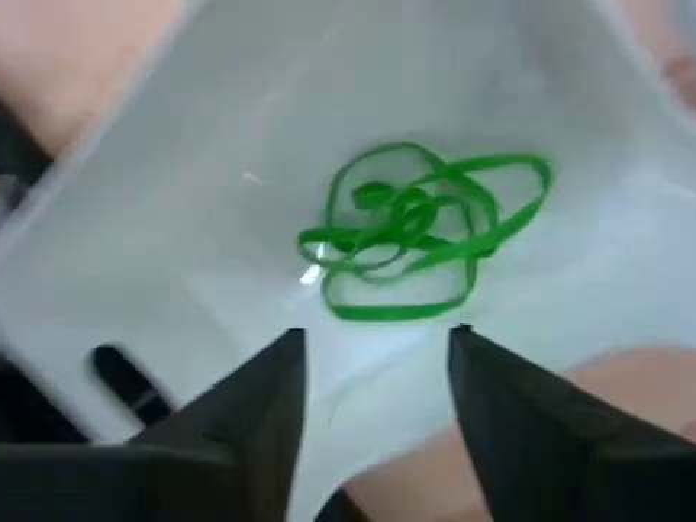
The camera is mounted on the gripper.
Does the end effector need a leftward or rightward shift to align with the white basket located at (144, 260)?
left
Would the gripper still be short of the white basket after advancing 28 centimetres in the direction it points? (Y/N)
N
